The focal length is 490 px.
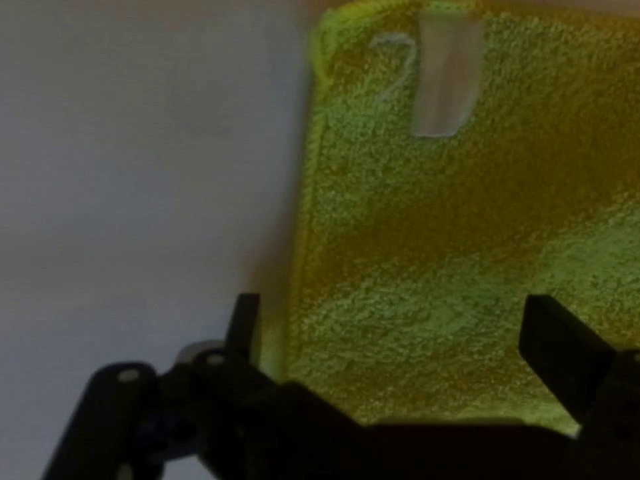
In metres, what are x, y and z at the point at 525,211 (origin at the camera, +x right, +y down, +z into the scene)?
(0.073, -0.010, 0.178)

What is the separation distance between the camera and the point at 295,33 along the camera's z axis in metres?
0.165

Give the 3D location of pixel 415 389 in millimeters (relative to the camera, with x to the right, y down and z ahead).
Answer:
(38, 60, 198)

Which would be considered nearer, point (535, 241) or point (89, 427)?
point (89, 427)

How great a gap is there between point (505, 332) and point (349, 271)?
0.065 m

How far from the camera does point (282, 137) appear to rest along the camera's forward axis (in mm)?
175

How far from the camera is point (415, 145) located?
0.567 ft

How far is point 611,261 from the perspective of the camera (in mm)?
183

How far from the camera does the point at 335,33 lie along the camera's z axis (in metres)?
0.164

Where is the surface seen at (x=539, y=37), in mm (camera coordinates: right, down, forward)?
(71, -66, 163)

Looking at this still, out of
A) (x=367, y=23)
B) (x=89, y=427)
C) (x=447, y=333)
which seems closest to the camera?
(x=89, y=427)

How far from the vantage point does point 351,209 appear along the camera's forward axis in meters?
0.179

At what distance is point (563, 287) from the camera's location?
186 mm

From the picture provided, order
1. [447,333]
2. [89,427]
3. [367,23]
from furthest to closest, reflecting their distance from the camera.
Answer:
1. [447,333]
2. [367,23]
3. [89,427]

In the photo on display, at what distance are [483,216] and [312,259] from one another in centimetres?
6.4

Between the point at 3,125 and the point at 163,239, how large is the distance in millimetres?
71

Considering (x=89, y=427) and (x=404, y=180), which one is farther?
(x=404, y=180)

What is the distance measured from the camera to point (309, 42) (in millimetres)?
166

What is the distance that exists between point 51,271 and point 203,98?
3.71 inches

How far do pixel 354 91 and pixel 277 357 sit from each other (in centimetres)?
10.7

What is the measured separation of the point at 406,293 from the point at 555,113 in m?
0.081

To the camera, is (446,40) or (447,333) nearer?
(446,40)

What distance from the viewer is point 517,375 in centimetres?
19.5
